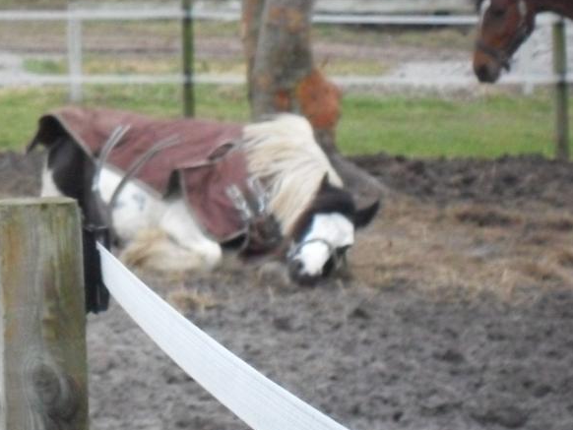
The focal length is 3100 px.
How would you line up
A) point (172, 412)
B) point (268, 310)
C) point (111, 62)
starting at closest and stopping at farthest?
point (172, 412) < point (268, 310) < point (111, 62)

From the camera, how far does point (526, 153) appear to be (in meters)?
20.9

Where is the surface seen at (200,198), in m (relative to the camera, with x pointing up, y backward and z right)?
(0.07, -12.67, -0.35)

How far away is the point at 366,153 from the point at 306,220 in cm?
790

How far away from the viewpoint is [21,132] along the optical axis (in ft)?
73.1

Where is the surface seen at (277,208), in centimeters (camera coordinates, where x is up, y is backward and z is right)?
(3, -1245, -4)

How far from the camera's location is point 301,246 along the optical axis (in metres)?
12.2

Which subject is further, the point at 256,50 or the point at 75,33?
the point at 75,33

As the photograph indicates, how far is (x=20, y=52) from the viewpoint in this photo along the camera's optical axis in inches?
1315

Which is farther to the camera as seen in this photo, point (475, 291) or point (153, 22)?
point (153, 22)

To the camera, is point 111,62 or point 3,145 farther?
point 111,62

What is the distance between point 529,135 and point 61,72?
23.6ft

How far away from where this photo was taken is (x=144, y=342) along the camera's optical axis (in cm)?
1069

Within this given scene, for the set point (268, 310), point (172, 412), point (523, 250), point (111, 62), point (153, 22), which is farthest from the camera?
point (153, 22)

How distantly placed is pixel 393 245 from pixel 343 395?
5.00 meters

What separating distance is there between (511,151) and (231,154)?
879cm

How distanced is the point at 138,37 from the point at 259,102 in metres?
21.2

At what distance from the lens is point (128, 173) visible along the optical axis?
12.9m

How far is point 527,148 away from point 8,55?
476 inches

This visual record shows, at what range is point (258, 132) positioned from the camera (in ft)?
41.8

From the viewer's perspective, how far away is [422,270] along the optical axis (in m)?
13.2

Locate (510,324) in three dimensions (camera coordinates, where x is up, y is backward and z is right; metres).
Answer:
(-0.39, -11.09, 0.80)

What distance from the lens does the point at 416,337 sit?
10692 millimetres
